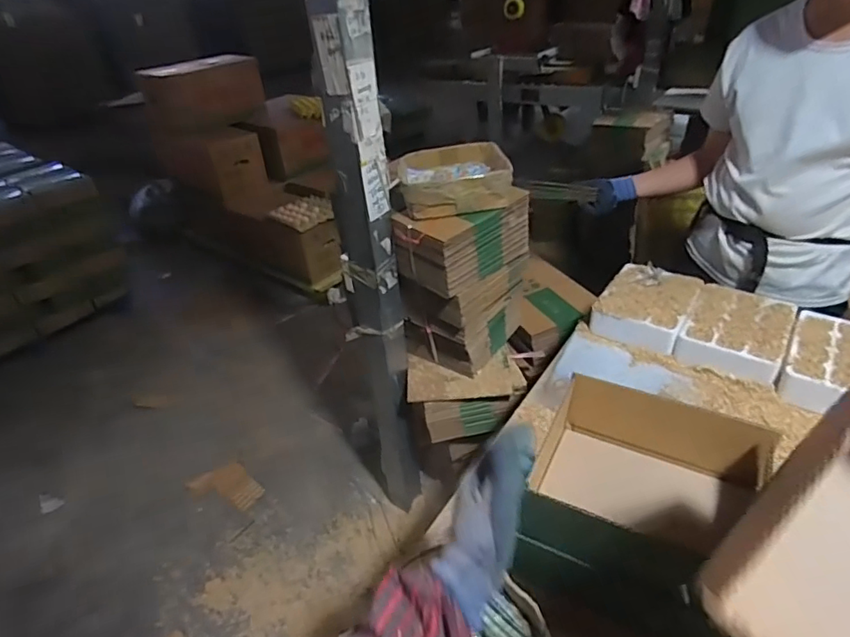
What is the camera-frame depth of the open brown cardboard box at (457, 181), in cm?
115.6
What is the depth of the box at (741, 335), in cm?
108.1
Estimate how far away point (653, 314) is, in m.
1.132
